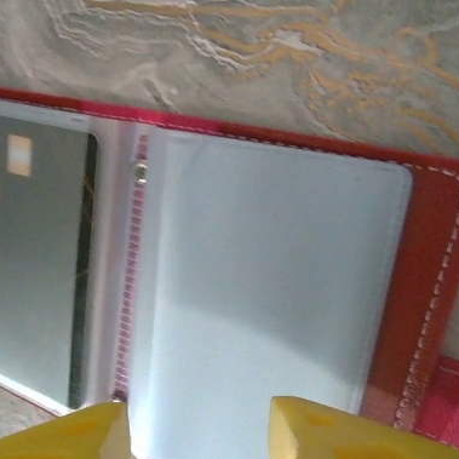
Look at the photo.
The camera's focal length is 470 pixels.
(1) What move in the gripper's own frame would carry the fingertips to the dark VIP card near (23, 267)?
Solution: 55 mm to the left, 1 mm up, 63 mm forward
